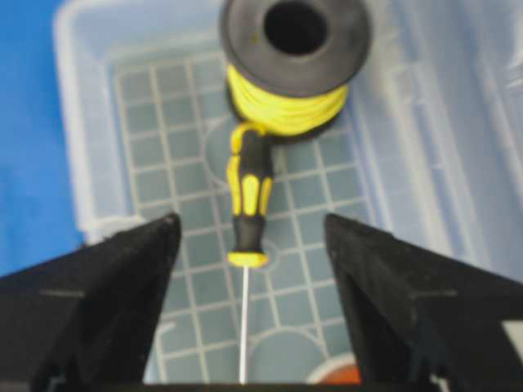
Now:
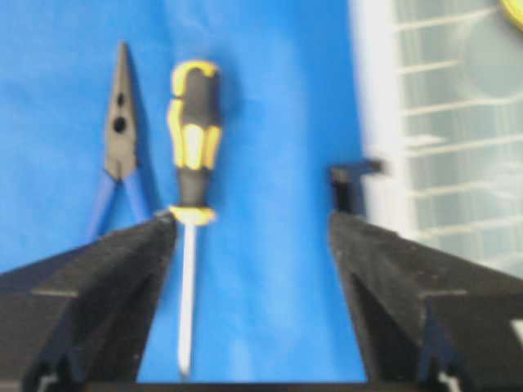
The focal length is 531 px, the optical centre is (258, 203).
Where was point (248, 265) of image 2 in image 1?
hidden
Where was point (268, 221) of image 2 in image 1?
hidden
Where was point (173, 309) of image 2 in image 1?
out of view
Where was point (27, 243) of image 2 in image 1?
out of view
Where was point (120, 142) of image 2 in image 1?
out of view
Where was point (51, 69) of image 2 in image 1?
out of view
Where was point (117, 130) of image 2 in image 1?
out of view
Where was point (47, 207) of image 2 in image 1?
out of view
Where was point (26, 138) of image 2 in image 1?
out of view
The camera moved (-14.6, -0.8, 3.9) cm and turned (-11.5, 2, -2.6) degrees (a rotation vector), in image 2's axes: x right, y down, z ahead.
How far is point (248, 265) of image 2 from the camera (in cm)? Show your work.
In image 1: hidden, so can't triangulate
Depth by eye ≈ 31.1 cm
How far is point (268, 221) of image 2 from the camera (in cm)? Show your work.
In image 1: hidden, so can't triangulate
Depth by eye ≈ 30.9 cm
